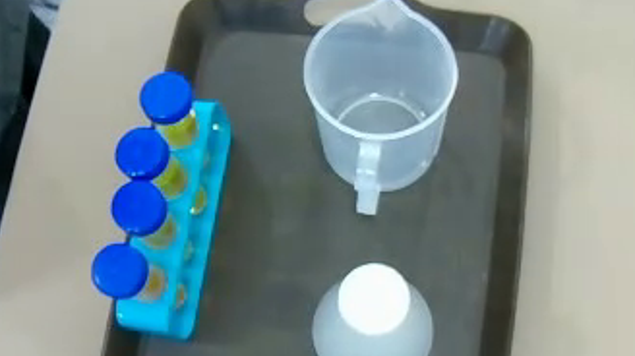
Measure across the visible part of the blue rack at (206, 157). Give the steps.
Real span ≈ 17.2 cm
Opposite edges: (150, 331), (208, 101)
Span in the image = √((208 − 150)² + (331 − 101)²) = 237 px
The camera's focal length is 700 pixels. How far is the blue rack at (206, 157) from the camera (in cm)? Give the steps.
Distance = focal length × real span / span in the image = 700 × 17.2 / 237 = 50.8 cm
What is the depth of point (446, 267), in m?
0.50
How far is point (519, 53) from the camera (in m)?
0.50
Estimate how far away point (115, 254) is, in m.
0.48
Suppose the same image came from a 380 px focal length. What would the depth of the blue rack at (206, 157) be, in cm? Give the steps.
Distance = focal length × real span / span in the image = 380 × 17.2 / 237 = 27.6 cm
